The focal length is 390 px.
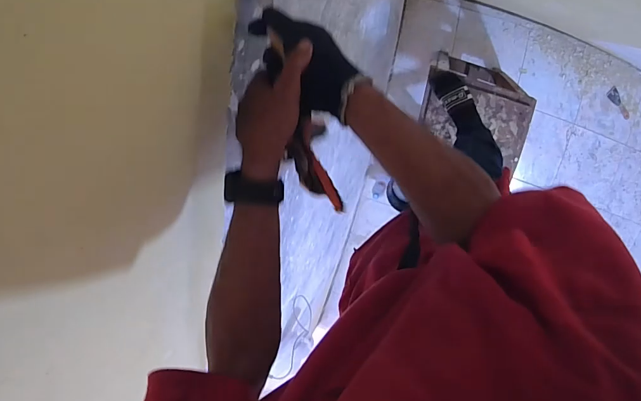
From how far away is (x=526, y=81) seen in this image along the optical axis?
5.652 ft

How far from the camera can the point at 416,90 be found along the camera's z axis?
1960 mm

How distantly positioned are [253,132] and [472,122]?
0.932 m

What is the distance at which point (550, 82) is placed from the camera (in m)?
1.676

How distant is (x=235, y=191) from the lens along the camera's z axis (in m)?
0.385

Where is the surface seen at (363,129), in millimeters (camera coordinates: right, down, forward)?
(46, -73, 399)

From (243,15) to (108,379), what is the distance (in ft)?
1.778

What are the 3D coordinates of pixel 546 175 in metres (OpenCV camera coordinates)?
(1.232, -0.084, 1.843)

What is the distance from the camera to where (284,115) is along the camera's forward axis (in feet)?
1.235

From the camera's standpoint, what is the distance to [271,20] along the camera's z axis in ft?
1.320

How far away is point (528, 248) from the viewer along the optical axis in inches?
9.33

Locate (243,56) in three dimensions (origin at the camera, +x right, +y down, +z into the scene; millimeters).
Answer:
(-95, -182, 464)

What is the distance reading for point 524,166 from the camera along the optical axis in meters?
1.909

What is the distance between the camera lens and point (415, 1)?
5.515 ft
